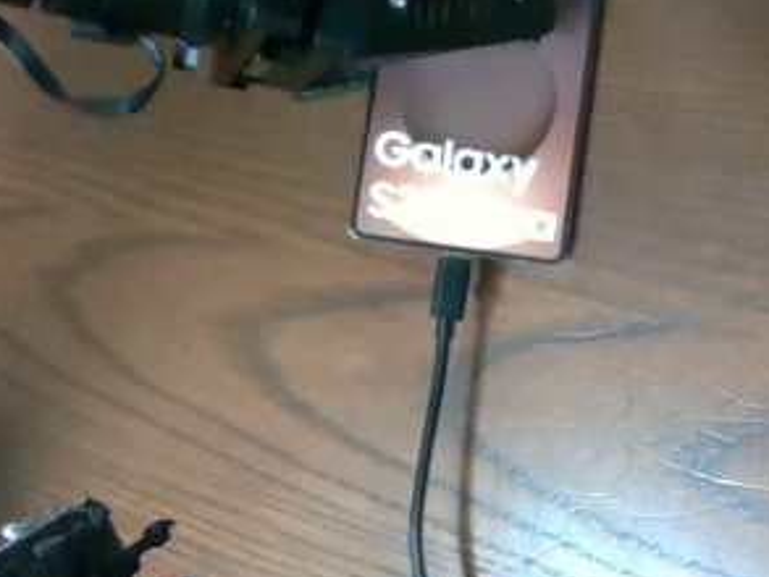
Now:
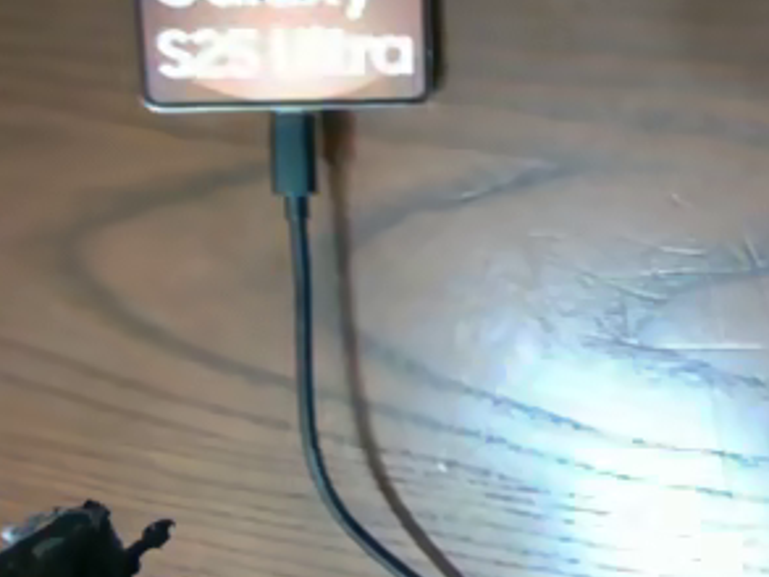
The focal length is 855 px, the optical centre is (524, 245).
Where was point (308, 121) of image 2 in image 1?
[469, 261]
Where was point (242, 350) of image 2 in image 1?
[375, 435]
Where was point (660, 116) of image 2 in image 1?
[746, 296]
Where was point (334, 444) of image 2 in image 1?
[435, 529]
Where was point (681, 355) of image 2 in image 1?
[738, 492]
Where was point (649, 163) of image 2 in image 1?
[733, 331]
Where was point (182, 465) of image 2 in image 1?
[297, 528]
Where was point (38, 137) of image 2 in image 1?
[256, 241]
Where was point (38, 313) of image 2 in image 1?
[213, 379]
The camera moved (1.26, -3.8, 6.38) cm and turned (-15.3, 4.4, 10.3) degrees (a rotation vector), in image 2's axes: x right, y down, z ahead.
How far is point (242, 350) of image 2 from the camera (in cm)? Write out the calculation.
Same point in image 1: (375, 435)
Lens distortion: small
Without the rotation = (375, 435) rotated by (15.3, -4.4, -10.3) degrees = (327, 235)
Parallax in y = 235 − 350 = -115 px
Pixels from centre = 235 − 245 = -10 px
Depth = (focal length × move down − pixels from centre × move ahead) / parallax = (855 × (-3.8) − (-10) × 6.38) / (-115) = (-3249 − (-63.8)) / (-115) = -3185.2 / (-115) = 27.7 cm
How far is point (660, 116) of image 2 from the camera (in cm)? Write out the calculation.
Same point in image 1: (746, 296)
Lens distortion: small
Without the rotation = (746, 296) rotated by (15.3, -4.4, -10.3) degrees = (667, 32)
Parallax in y = 32 − 116 = -84 px
Pixels from centre = 32 − 245 = -213 px
Depth = (focal length × move down − pixels from centre × move ahead) / parallax = (855 × (-3.8) − (-213) × 6.38) / (-84) = (-3249 − (-1358.94)) / (-84) = -1890.06 / (-84) = 22.5 cm
